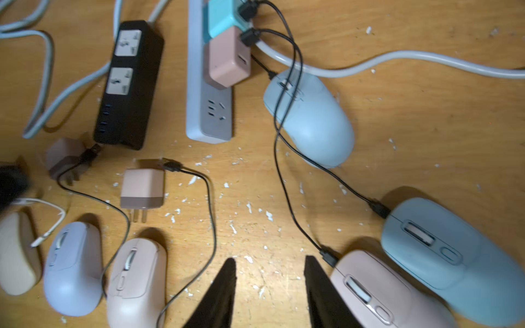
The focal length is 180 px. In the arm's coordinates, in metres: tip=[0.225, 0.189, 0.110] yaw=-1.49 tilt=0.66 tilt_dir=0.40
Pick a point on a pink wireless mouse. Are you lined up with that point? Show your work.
Pink wireless mouse: at (383, 301)
Spot straight below the gripper: (293, 230)
Gap right in the image ≈ 0.073 m
Gap up in the image ≈ -0.043 m
Image right, in the arm's axes = (cos(yaw), sin(yaw)) = (cos(-1.49), sin(-1.49)) = (0.081, -0.997)
Image up, in the arm's axes = (-sin(yaw), cos(yaw)) = (0.997, 0.081)
Move = gap right × image right + gap up × image up = 0.073 × (0.081, -0.997) + (-0.043) × (0.997, 0.081) = (-0.037, -0.076) m
Goal = tip + move = (0.225, 0.189) + (-0.037, -0.076) = (0.188, 0.113) m
Distance to move = √((-0.037)² + (-0.076)²) = 0.085 m
Lined up (within 0.02 m)? 0.085 ≥ 0.02, so no
